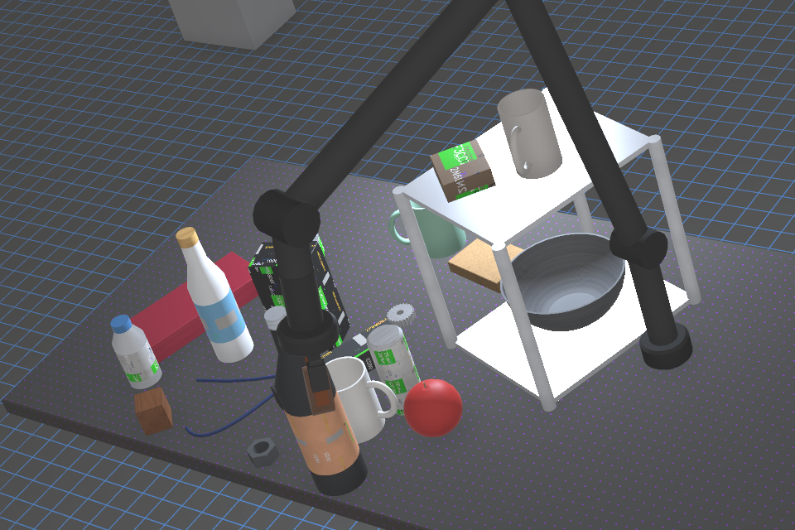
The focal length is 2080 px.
**The bottle @ <134, 354> — depth (m)?**
approx. 3.17 meters

**Is the surface at <392, 385> set back farther from the camera than the surface at <197, 198>?**
nope

**Estimate the real-world distance between the nut @ <262, 452> and the mug @ <530, 133>. (Unit: m)**
approx. 0.60 meters

**what is distance of the mug @ <530, 133> to the camera
(Unit: m)**
approx. 2.79 meters

**Check whether the distance from the camera to the nut @ <262, 452> exceeds 1.5 meters.**
yep

**how about the surface at <546, 283>, is it farther than 1 meter from the camera**
yep

**Of the surface at <268, 211> and the surface at <748, 121>, which one is farther from the camera?**
the surface at <748, 121>

